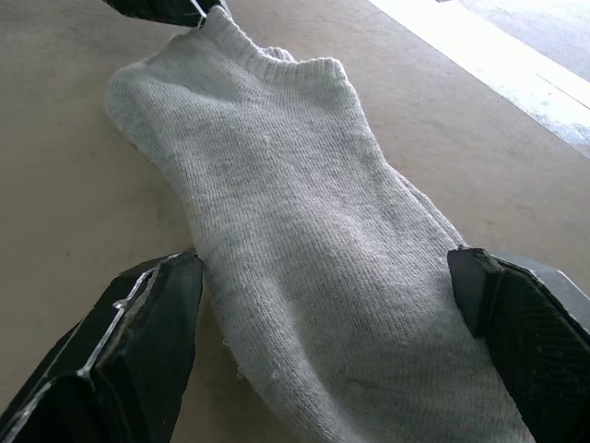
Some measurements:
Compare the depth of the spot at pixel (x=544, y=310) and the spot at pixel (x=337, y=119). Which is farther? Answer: The spot at pixel (x=337, y=119).
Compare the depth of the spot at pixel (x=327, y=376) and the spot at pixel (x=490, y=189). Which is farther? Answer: The spot at pixel (x=490, y=189).
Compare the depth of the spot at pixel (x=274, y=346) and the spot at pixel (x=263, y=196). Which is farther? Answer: The spot at pixel (x=263, y=196).
